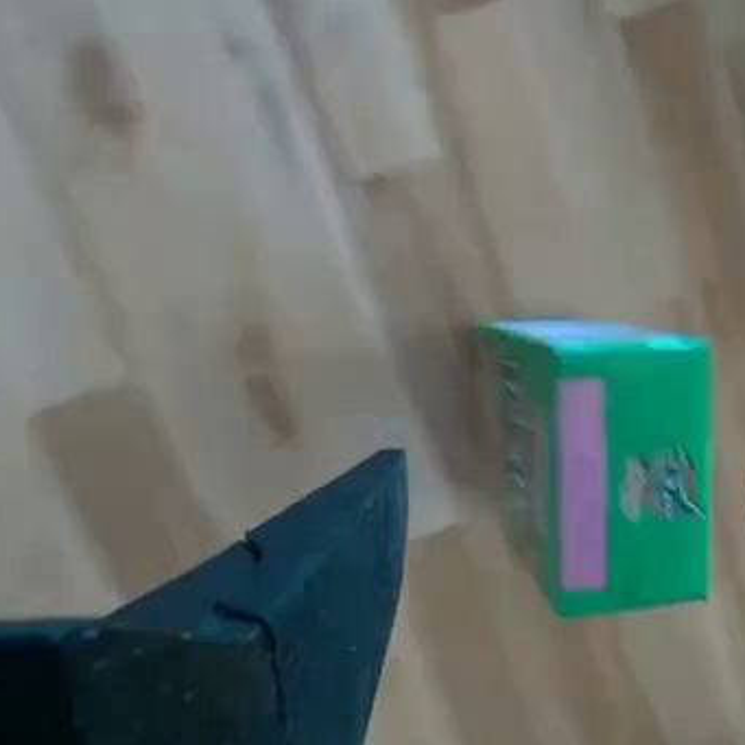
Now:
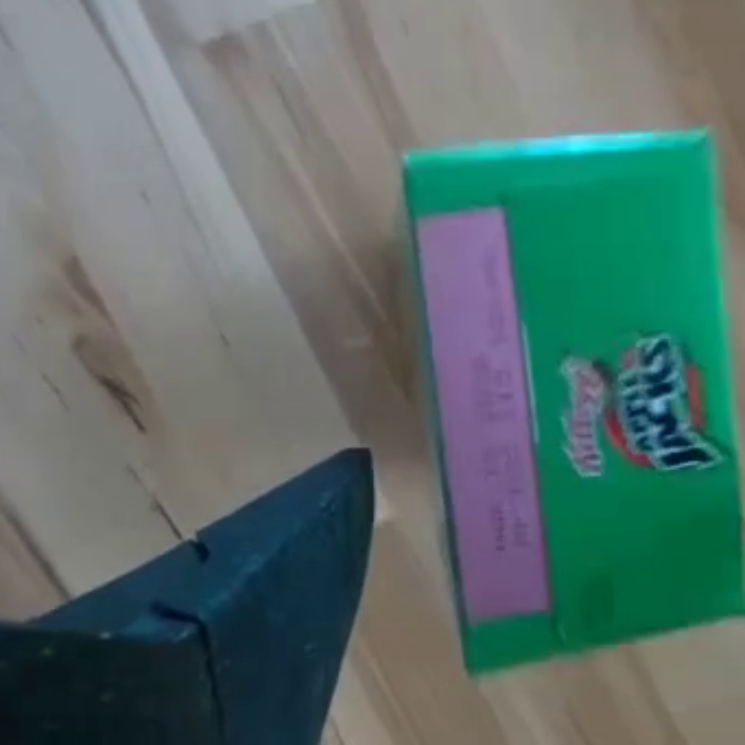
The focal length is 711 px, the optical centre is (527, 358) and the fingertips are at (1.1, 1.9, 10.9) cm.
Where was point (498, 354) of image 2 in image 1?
[594, 452]
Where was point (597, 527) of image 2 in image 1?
[635, 546]
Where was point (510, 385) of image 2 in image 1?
[597, 468]
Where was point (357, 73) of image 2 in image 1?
[465, 210]
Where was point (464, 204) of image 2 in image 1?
[584, 373]
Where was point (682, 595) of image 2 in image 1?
[675, 585]
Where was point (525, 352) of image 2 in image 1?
[607, 452]
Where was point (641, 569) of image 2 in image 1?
[654, 569]
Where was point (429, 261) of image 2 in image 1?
[564, 402]
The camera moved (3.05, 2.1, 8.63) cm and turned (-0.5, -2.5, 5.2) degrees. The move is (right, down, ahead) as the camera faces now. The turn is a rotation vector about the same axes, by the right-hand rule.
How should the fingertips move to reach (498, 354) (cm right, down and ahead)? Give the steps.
Same point in image 1: (594, 452)
Lens distortion: small
With the camera's turn undone = (594, 452) rotated by (0.5, 2.5, -5.2) degrees = (633, 438)
Shift in x = 633 - 498 = 135 px
Pixels from centre = 633 - 527 = 106 px
Depth = (focal length * move right - pixels from centre * move ahead) / shift = (711 * 3.05 - 106 * 8.63) / 135 = (2168.55 - 914.78) / 135 = 1253.77 / 135 = 9.3 cm
Right of the camera = (x - centre x) * depth / focal length = (498 - 527) * 9.3 / 711 = -0.4 cm
Down from the camera = (y - centre y) * depth / focal length = (354 - 358) * 9.3 / 711 = -0.1 cm
Offset = (right, down, depth) - fingertips = (-0.4, -0.1, 9.3) - (1.1, 1.9, 10.9) = (-1.5, -2.0, -1.6) cm
Between the fingers? no
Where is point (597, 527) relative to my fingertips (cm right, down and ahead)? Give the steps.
Same point in image 1: (635, 546)
Lens distortion: small
With the camera's turn undone = (635, 546) rotated by (0.5, 2.5, -5.2) degrees = (683, 529)
Shift in x = 683 - 597 = 86 px
Pixels from centre = 683 - 527 = 156 px
Depth = (focal length * move right - pixels from centre * move ahead) / shift = (711 * 3.05 - 156 * 8.63) / 86 = (2168.55 - 1346.28) / 86 = 822.27 / 86 = 9.6 cm
Right of the camera = (x - centre x) * depth / focal length = (597 - 527) * 9.6 / 711 = 0.9 cm
Down from the camera = (y - centre y) * depth / focal length = (527 - 358) * 9.6 / 711 = 2.3 cm
Offset = (right, down, depth) - fingertips = (0.9, 2.3, 9.6) - (1.1, 1.9, 10.9) = (-0.2, 0.4, -1.3) cm
Between the fingers? yes
